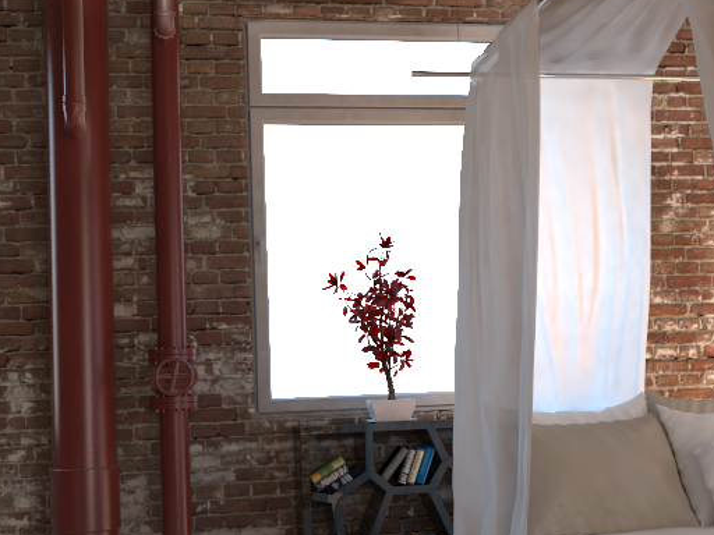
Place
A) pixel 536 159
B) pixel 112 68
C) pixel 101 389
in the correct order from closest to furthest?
pixel 536 159 → pixel 101 389 → pixel 112 68

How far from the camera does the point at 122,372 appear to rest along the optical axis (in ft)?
17.5

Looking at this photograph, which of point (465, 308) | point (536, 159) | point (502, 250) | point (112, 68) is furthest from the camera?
point (112, 68)

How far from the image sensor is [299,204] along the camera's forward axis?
561 cm

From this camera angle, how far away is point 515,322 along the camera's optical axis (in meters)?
3.87

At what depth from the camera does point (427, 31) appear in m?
5.77

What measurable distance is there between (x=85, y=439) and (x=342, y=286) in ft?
4.25

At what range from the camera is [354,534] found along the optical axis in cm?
533

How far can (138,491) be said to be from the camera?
528 centimetres

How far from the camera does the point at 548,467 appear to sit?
13.0 ft

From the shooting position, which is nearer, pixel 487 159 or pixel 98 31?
pixel 487 159

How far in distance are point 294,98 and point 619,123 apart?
5.73 feet

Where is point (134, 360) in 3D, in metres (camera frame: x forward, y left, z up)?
(5.34, 0.95, -0.40)

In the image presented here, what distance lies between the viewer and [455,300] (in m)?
5.68

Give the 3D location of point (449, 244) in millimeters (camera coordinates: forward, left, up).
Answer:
(5702, -432, 106)

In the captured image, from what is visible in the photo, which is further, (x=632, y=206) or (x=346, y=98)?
(x=346, y=98)

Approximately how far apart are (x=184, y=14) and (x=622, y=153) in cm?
217

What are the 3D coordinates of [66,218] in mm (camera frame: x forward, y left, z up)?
(5057, 1172, 197)

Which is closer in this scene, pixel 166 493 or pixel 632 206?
pixel 632 206

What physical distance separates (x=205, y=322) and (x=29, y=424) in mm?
844

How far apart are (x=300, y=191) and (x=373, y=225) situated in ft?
1.19

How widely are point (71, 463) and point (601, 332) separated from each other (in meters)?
2.18

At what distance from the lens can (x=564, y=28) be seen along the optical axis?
412cm
